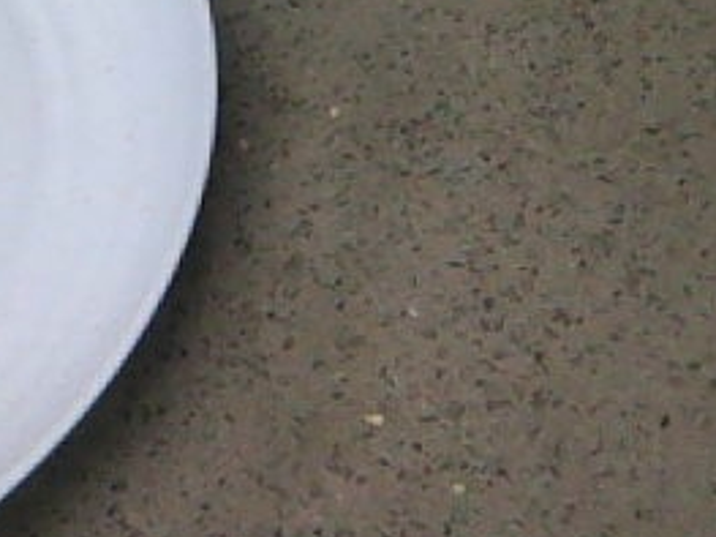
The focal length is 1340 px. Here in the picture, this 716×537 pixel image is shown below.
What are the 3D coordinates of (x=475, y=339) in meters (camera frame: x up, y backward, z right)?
(-0.014, -0.279, 0.024)

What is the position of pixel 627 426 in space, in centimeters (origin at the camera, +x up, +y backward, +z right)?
(-3.1, -27.5, 5.3)

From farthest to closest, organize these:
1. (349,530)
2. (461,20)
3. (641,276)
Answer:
(461,20) → (641,276) → (349,530)

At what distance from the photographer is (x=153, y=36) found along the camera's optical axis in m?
0.279

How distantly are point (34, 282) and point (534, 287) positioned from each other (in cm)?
10.3

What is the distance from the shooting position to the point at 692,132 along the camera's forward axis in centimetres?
30.8

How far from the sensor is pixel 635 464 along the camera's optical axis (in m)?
0.272

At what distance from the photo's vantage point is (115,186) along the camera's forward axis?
271 mm

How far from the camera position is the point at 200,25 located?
0.880 feet

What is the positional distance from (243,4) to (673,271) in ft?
0.374

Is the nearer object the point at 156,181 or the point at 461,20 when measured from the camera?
the point at 156,181

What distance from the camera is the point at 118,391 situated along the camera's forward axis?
266mm

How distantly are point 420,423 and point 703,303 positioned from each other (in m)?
0.067

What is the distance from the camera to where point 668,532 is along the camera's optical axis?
0.267 metres

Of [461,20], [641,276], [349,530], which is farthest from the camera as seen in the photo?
[461,20]

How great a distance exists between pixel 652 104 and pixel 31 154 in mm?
140

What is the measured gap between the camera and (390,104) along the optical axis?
302mm

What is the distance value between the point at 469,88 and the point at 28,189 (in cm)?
10.2

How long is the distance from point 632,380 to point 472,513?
44mm

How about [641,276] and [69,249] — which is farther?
[641,276]

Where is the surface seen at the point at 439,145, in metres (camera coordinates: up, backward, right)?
(0.027, -0.299, 0.018)

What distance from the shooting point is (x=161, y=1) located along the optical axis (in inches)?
10.94
